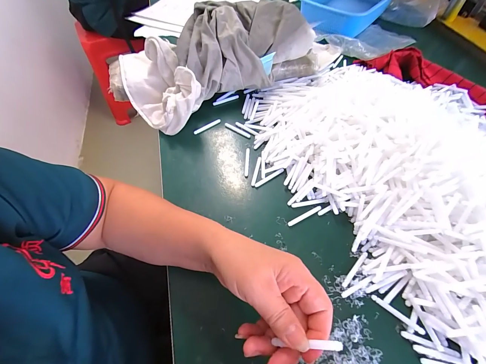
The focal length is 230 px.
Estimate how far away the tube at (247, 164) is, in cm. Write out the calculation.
Endpoints: (247, 148), (246, 177)
Physical size: about 5.2 cm
Apparent size = sqrt((247 - 246)^2 + (177 - 148)^2) = 29 px
Distance = focal length * physical size / apparent size = 230 * 5.2 / 29 = 41.2 cm
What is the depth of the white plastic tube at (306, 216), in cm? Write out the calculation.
Endpoints: (287, 225), (321, 206)
Physical size: about 5.8 cm
Apparent size = sqrt((321 - 287)^2 + (225 - 206)^2) = 39 px
Distance = focal length * physical size / apparent size = 230 * 5.8 / 39 = 34.2 cm
